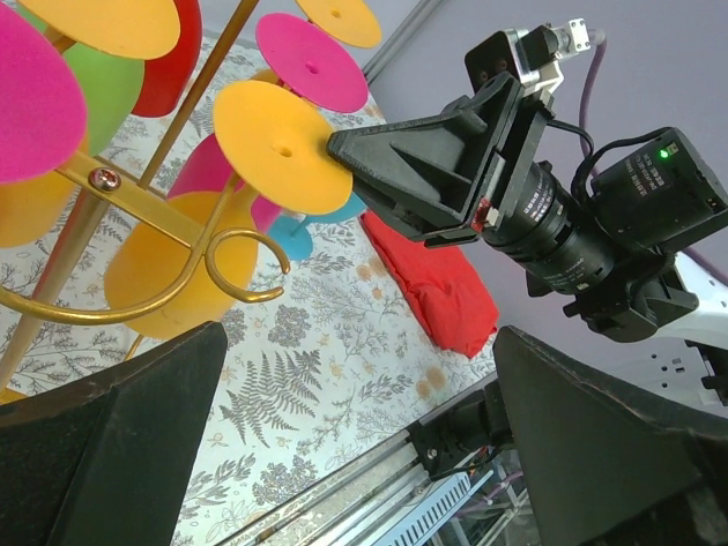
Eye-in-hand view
1. If you stretched a string from point x=473, y=116 straight to point x=87, y=447, how long would it be? Measure in m. A rough figure will do.
It comes to 0.23 m.
2. Camera-to-point x=82, y=249 range? Measure in m. A rough figure will do.
0.19 m, roughly.
3. how far apart point x=82, y=249 and point x=475, y=226
Measure in m. A rough figure will do.
About 0.19 m, straight-line.
4. Need to know how much deeper point x=333, y=334 is than point x=475, y=226. Measure in m. A rough figure will do.
0.38 m behind.
5. Say the depth of point x=680, y=255. Measure in m. A rough figure will do.
About 0.35 m from the camera.
6. I want to know how far point x=624, y=125 is from the camera. Measure in m. A rough figure will do.
It's roughly 0.75 m from the lens.
